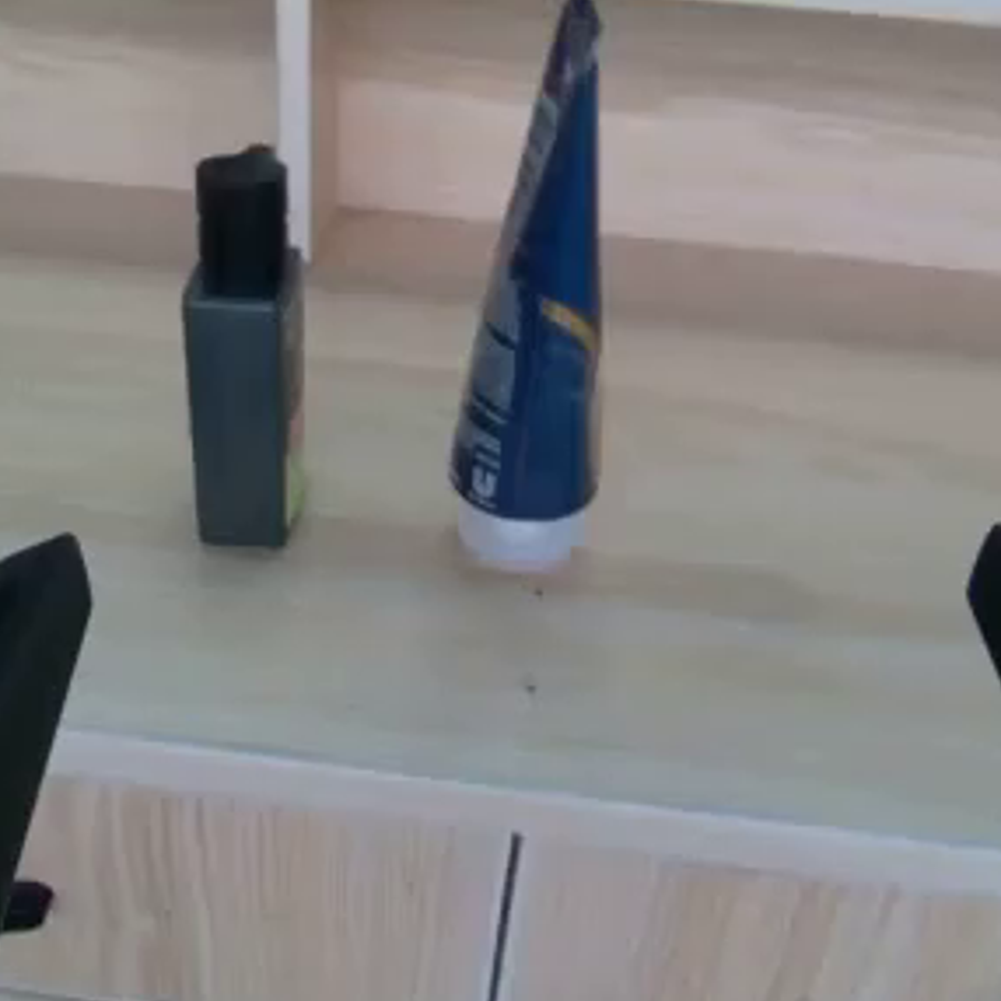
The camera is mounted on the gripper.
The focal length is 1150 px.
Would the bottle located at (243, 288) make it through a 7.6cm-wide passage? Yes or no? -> yes
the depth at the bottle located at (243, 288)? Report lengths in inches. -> 15.1in
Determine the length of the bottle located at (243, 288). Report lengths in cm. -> 14.0cm
